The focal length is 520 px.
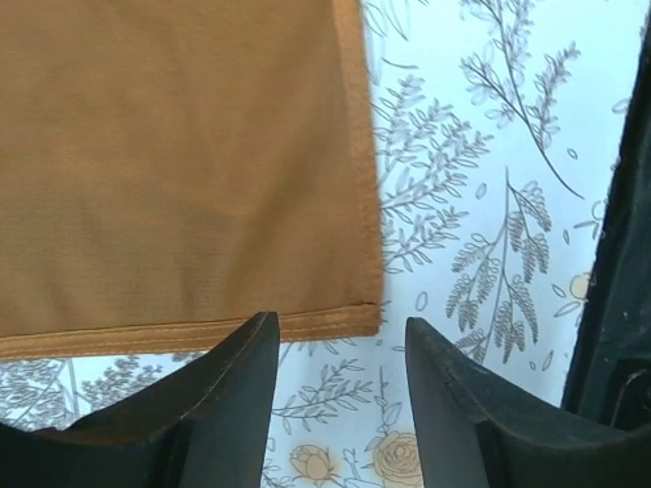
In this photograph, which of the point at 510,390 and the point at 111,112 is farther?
the point at 111,112

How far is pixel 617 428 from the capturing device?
7.94 inches

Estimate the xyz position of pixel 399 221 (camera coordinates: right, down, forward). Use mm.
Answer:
(27, -8, 190)

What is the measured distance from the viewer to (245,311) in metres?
0.203

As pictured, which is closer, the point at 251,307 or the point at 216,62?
the point at 216,62

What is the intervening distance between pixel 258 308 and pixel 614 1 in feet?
0.535

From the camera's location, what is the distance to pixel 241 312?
0.669 ft

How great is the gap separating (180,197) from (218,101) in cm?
3.8

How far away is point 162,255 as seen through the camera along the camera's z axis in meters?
0.201

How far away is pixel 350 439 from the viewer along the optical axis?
0.217 meters

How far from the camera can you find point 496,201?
18.5 centimetres

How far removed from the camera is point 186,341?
0.682 ft

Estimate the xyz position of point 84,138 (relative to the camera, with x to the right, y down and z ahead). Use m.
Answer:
(-0.088, -0.038, 0.191)

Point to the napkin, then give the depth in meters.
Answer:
(132,141), 0.190 meters

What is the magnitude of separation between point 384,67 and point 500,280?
0.290 feet

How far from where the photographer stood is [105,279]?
0.206 meters

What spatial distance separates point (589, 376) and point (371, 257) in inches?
4.11
